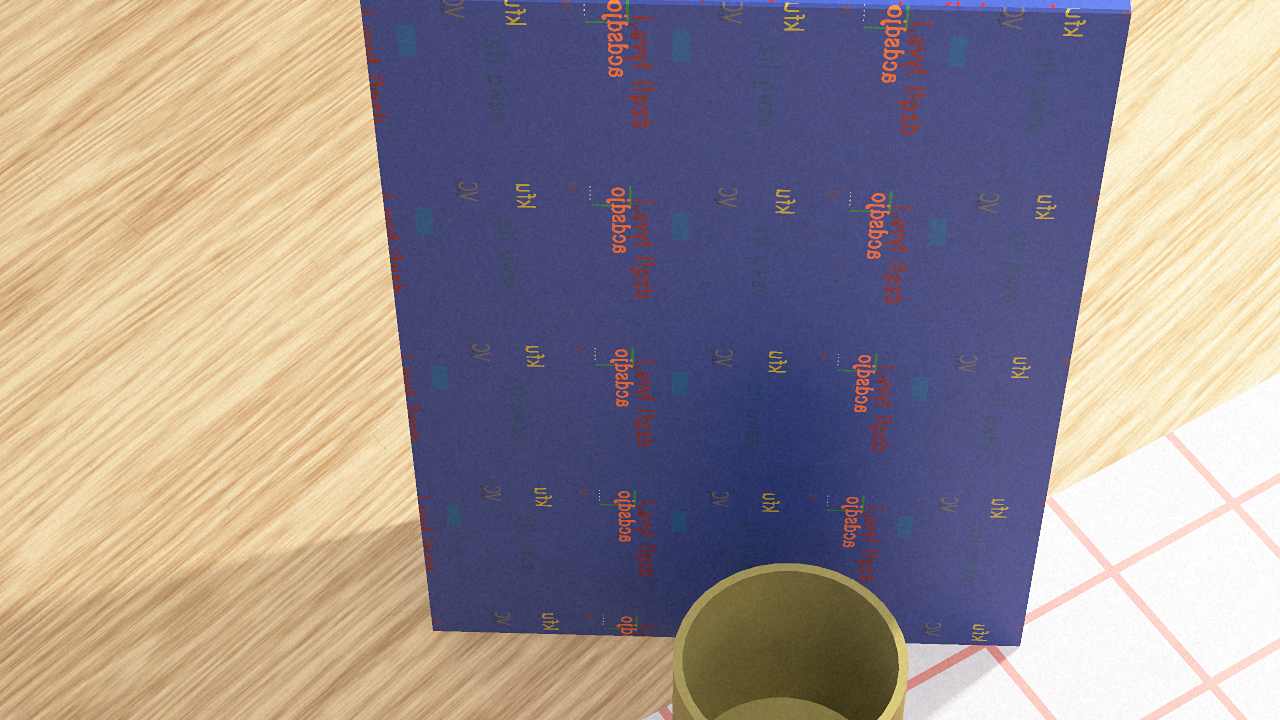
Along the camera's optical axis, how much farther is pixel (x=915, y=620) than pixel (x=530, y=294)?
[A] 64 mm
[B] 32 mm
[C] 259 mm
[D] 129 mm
[D] 129 mm

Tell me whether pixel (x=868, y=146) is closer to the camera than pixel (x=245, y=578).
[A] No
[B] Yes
[B] Yes

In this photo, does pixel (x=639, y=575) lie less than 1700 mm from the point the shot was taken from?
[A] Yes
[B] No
[A] Yes

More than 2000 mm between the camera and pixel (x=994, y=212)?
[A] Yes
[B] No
[B] No

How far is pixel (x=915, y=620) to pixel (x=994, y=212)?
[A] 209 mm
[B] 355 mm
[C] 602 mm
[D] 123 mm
[A] 209 mm

